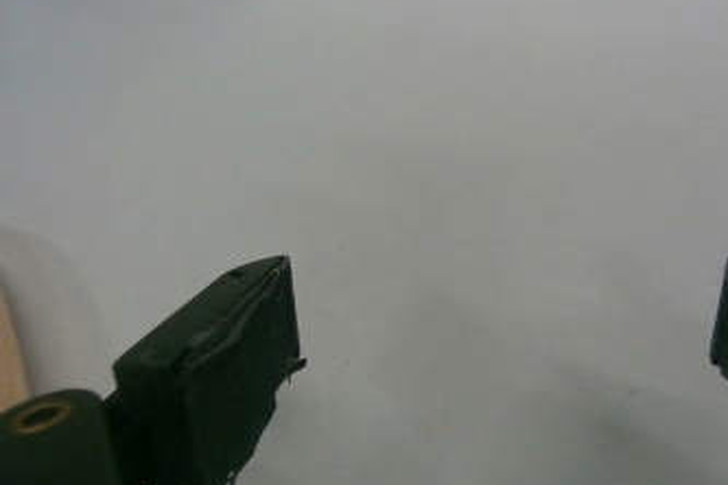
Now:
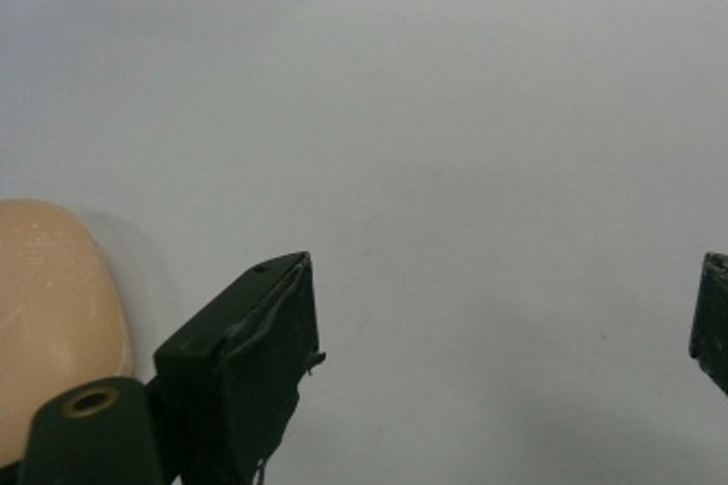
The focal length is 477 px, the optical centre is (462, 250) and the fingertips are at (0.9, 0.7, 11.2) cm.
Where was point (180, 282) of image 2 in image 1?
[105, 310]
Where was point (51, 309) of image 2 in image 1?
out of view
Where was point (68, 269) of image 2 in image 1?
out of view
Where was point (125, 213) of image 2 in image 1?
[43, 228]
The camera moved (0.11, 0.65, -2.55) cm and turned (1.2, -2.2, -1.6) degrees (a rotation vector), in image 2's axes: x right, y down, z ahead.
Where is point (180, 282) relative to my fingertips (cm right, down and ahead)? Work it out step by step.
In image 1: (105, 310)
Lens distortion: small
With the camera's turn undone = (105, 310) rotated by (-1.2, 2.2, 1.6) degrees = (130, 309)
Parallax in x = 130 − 180 = -50 px
Pixels from centre = 130 − 462 = -332 px
Depth = (focal length × move right − pixels from centre × move ahead) ÷ parallax = (477 × 0.11 − (-332) × (-2.55)) ÷ (-50) = (52.47 − 846.6) ÷ (-50) = -794.13 ÷ (-50) = 15.9 cm
Right of the camera = (x − centre x) × depth ÷ focal length = (180 − 462) × 15.9 ÷ 477 = -9.4 cm
Down from the camera = (y − centre y) × depth ÷ focal length = (282 − 250) × 15.9 ÷ 477 = 1.1 cm
From the fingertips = (right, down, depth) − fingertips = (-9.4, 1.1, 15.9) − (0.9, 0.7, 11.2) = (-10.3, 0.4, 4.7) cm
Between the fingers? no
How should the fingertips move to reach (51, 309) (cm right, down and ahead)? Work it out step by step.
In image 1: out of view, so can't triangulate
Depth ≈ 13.3 cm
Right of the camera ≈ -11.6 cm
Down from the camera ≈ 1.7 cm
From the fingertips = (right, down, depth) − fingertips = (-11.6, 1.7, 13.3) − (0.9, 0.7, 11.2) = (-12.5, 1.0, 2.1) cm
Between the fingers? no
